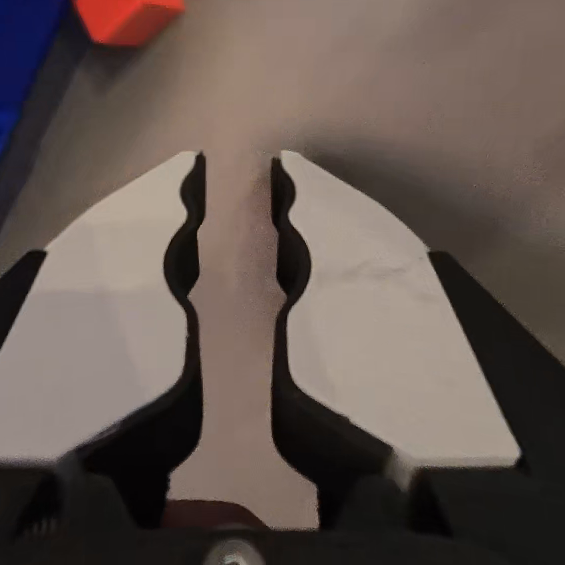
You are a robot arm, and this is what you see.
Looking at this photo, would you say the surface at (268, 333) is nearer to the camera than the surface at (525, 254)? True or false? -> False
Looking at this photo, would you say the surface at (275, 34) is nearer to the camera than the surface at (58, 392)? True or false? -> False
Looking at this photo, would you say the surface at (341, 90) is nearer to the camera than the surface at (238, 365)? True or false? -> True
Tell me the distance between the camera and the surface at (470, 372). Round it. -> Around 8 cm
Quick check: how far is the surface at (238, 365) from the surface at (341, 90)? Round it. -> Around 9 cm
